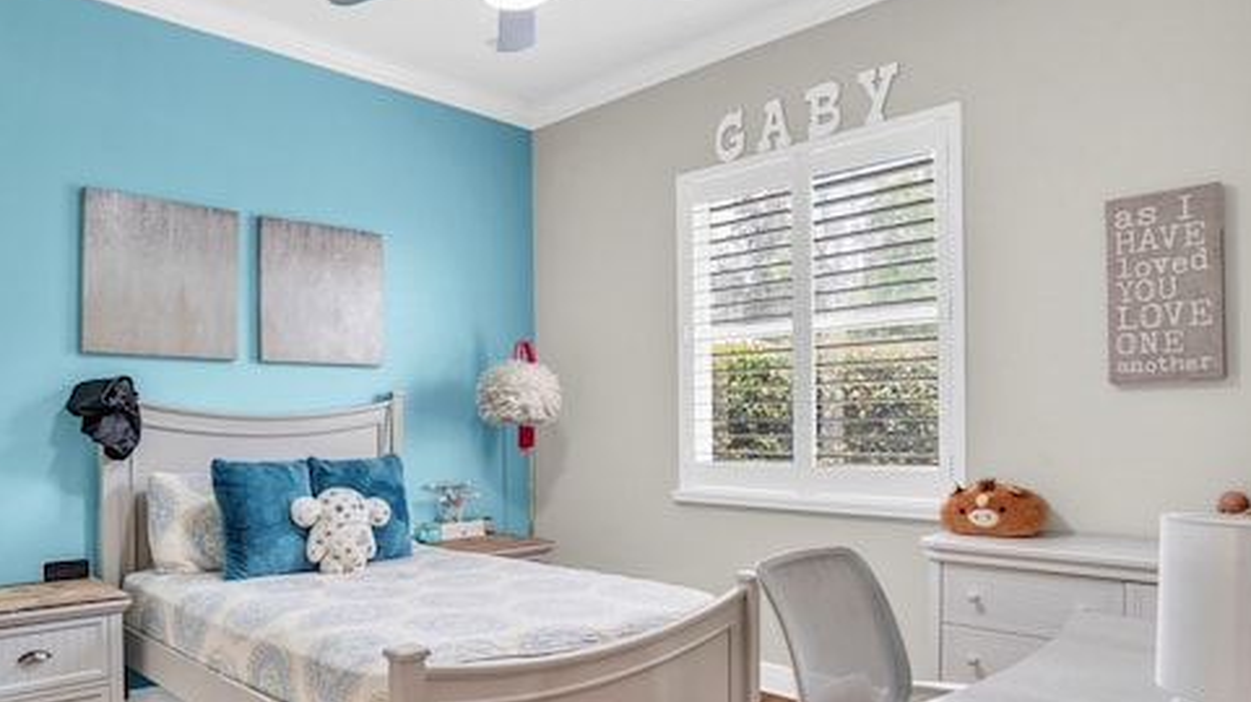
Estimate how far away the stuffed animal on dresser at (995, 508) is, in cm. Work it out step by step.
Edges: (940, 505), (1049, 512)
Actual size: about 37.4 cm
Apparent size = sqrt((1049 - 940)^2 + (512 - 505)^2) = 109 px
Focal length: about 870 px
Distance from the camera = focal length * actual size / apparent size = 870 * 37.4 / 109 = 298.5 cm
